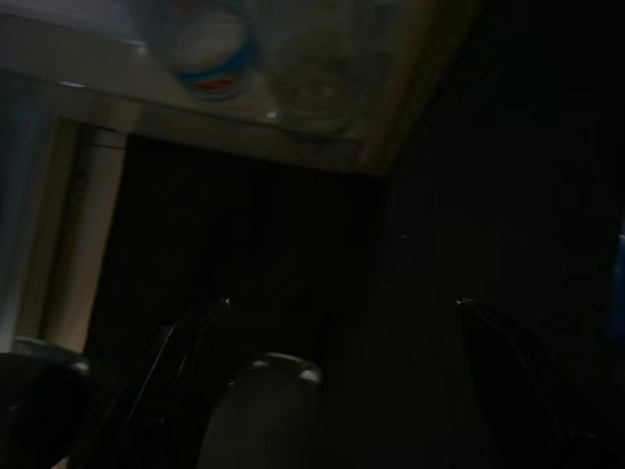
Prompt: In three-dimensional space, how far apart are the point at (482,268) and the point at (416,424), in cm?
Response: roughly 14.7 centimeters

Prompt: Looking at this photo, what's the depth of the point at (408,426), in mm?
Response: roughly 333 millimeters

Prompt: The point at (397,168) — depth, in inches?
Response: roughly 14.2 inches

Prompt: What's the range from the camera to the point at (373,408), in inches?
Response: roughly 13.2 inches

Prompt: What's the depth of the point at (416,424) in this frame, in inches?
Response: roughly 13.1 inches

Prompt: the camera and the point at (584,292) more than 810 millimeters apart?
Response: no

